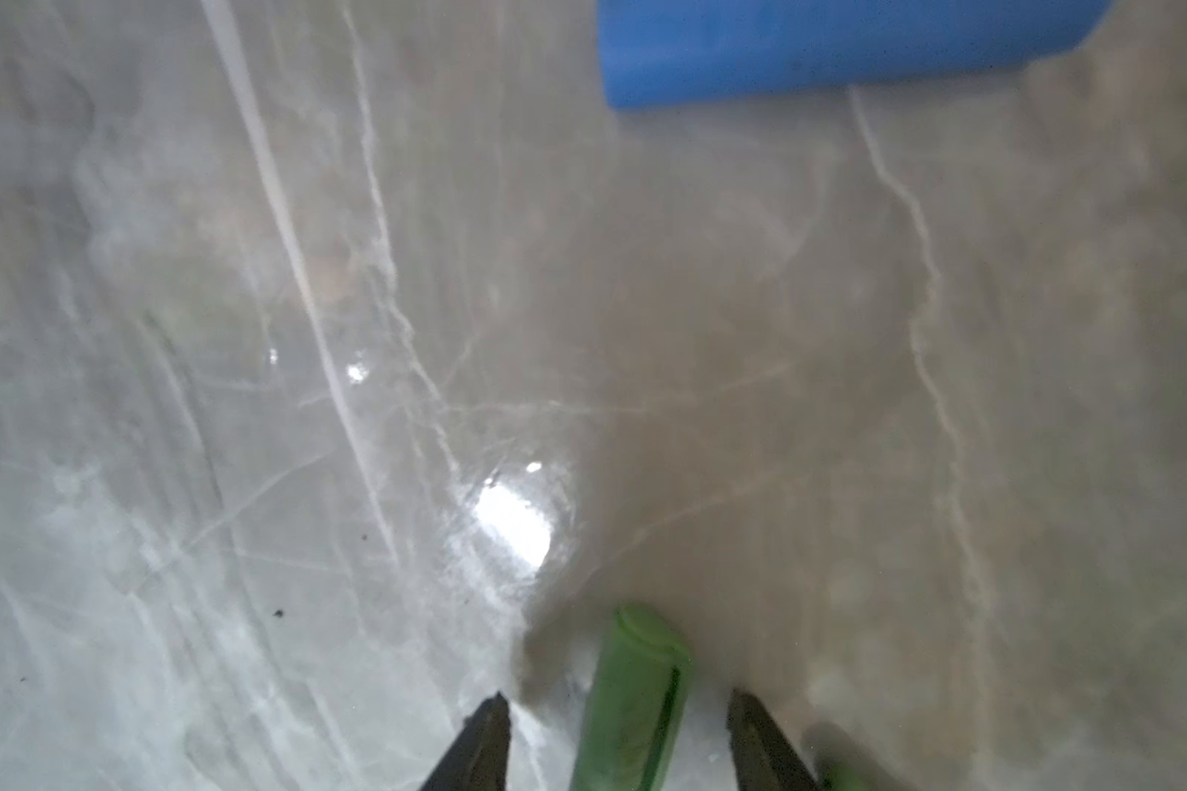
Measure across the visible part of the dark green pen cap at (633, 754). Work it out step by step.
Physical span: about 1.8 cm
Endpoints: (580, 740), (668, 763)
Apparent span = sqrt((668 - 580)^2 + (763 - 740)^2) = 91 px
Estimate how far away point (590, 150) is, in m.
0.07
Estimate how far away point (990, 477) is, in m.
0.08
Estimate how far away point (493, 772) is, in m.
0.09
